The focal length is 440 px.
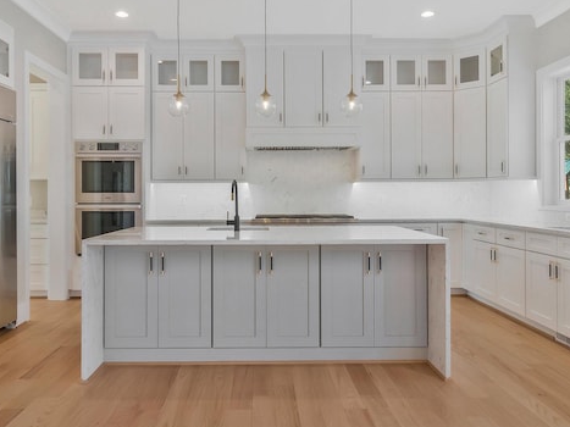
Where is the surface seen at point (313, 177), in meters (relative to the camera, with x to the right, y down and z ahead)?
(0.35, -0.46, 5.65)

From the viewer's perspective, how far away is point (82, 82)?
4.90 m

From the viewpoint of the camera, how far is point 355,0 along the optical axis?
4.12 m

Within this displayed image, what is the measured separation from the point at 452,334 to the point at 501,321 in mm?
758

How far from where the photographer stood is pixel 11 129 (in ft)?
12.2

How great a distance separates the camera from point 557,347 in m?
3.57

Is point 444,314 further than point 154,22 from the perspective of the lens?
No

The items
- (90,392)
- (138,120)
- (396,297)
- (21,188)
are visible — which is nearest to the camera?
(90,392)

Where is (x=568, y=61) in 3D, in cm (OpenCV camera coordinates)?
(263, -142, 422)

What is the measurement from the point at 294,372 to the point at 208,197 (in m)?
3.06

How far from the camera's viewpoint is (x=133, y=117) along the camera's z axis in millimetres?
4957

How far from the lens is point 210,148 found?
5176 millimetres

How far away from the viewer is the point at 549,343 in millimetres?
3664

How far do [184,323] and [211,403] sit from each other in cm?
68

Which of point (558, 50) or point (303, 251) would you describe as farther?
point (558, 50)

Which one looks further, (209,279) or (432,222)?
(432,222)

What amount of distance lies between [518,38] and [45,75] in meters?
4.93

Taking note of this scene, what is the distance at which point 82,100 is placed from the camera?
491cm

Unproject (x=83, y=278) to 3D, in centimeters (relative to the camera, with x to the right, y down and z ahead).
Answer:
(-127, 41, 275)

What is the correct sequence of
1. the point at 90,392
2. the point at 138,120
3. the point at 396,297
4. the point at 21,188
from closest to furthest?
the point at 90,392, the point at 396,297, the point at 21,188, the point at 138,120

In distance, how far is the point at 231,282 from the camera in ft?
10.1

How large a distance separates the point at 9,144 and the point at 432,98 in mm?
4503

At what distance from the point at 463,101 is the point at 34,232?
205 inches
